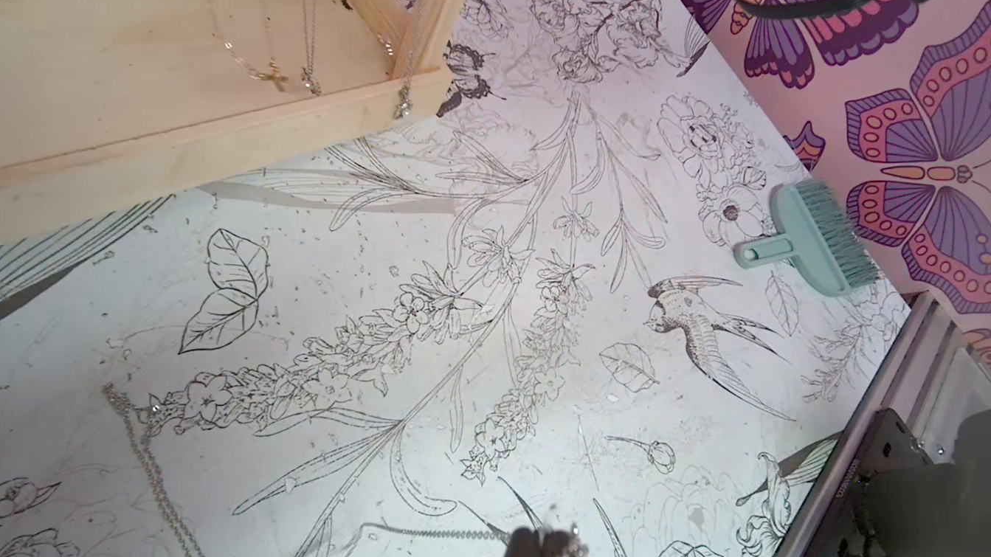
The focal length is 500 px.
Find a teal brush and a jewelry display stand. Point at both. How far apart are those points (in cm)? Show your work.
Teal brush: pixel (814, 241), depth ~ 50.5 cm
Jewelry display stand: pixel (57, 99), depth ~ 25.9 cm
Difference in the image plane ~ 53.3 cm
Depth difference = 50.5 - 25.9 = 24.6 cm
Total distance = sqrt(difference in the image plane**2 + depth difference**2) = sqrt(53.3**2 + 24.6**2) = 58.7 cm
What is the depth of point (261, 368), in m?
0.253
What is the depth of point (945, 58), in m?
0.483
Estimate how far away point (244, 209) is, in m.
0.280
